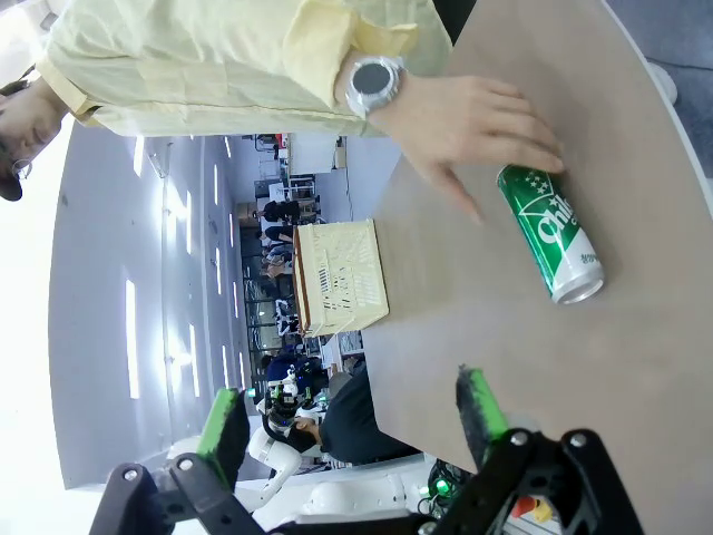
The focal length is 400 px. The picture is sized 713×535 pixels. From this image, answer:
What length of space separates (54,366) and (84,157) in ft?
4.87

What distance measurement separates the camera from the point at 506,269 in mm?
461

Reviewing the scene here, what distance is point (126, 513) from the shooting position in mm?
73

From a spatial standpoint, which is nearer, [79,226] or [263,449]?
[263,449]

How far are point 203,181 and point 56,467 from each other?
4104 millimetres

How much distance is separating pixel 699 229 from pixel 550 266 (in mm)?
130

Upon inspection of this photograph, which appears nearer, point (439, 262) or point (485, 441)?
point (485, 441)

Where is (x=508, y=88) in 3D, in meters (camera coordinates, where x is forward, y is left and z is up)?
(0.314, -0.136, 0.166)

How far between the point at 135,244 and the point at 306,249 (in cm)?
314.9

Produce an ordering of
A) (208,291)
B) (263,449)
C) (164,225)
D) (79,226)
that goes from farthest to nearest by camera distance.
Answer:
(208,291) → (164,225) → (79,226) → (263,449)

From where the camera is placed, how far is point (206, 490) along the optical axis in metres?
0.08

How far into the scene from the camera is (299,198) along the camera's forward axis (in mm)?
5185

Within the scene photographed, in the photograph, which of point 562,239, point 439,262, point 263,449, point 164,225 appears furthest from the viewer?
point 164,225

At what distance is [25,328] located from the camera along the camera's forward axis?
69.73 inches

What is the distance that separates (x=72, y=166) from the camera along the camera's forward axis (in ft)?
7.21

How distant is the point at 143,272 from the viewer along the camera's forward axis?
356.1cm

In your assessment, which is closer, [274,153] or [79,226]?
[79,226]

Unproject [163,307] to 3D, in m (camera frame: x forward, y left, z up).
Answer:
(4.060, 2.113, -0.345)

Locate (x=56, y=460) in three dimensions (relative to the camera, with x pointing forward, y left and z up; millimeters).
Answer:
(1657, 1709, -1056)

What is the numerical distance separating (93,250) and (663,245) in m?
3.15

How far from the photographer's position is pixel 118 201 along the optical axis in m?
3.02

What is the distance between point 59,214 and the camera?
6.649 feet

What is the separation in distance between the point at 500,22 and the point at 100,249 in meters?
3.11
